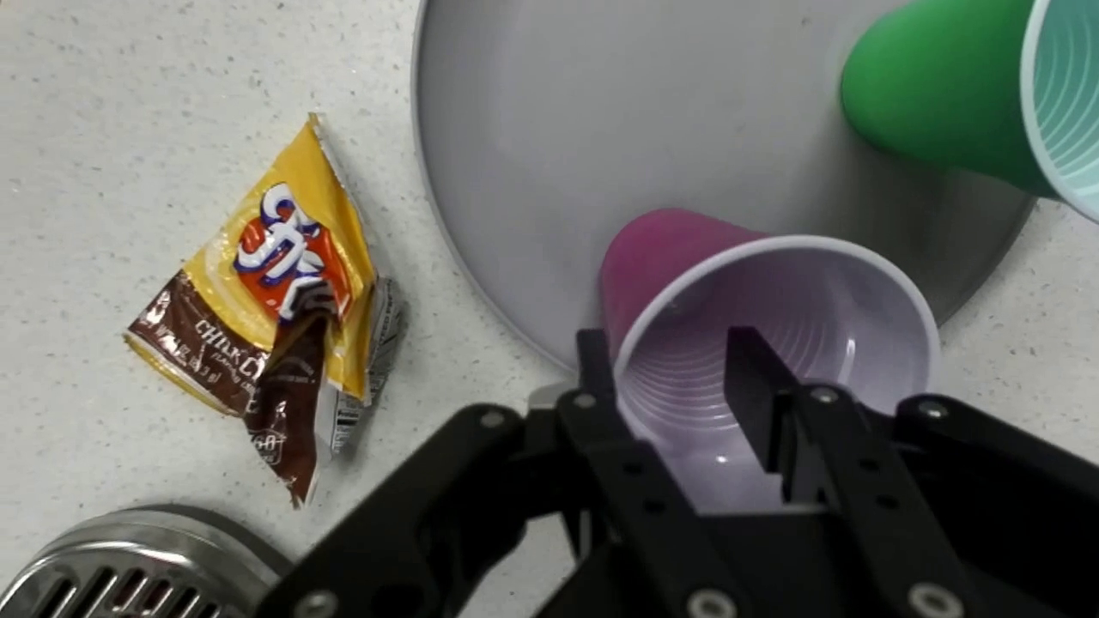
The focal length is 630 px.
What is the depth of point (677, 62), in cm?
25.9
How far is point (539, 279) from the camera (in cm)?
27.8
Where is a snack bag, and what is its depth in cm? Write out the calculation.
Position in the image: (266, 300)
Edge pixels: (217, 235), (385, 379)
Apparent size = √((385 − 217)² + (379 − 235)²) = 221 px
Real size ≈ 9.5 cm
Distance = focal length × real size / apparent size = 630 × 9.5 / 221 = 27.1 cm
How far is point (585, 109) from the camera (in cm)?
26.3
